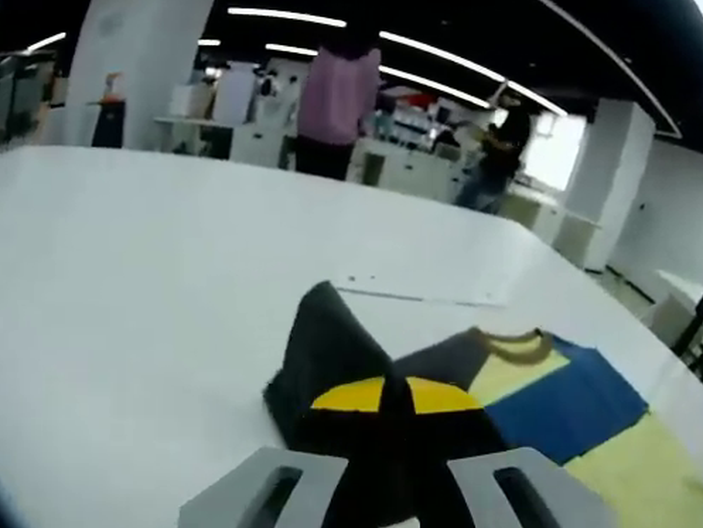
Say the depth of the spot at (345, 346).
[a] 0.15 meters
[b] 0.07 meters
a
Can you estimate how far the spot at (344, 140) is from the spot at (546, 174)?
[a] 4.48 meters
[b] 18.45 meters
[c] 2.21 meters
[d] 9.09 meters
a
Which sits closer to the camera, the spot at (463, 228) or the spot at (228, 193), in this frame?
[a] the spot at (463, 228)
[b] the spot at (228, 193)
b
So how far away from us is the spot at (350, 138) in this picture?
[a] 3.09 meters
[b] 1.66 meters
b
Measure the straight-line distance from the spot at (350, 138) to the spot at (463, 228).
[a] 1.94 meters
[b] 3.27 meters
[c] 5.54 meters
[d] 1.14 meters
d
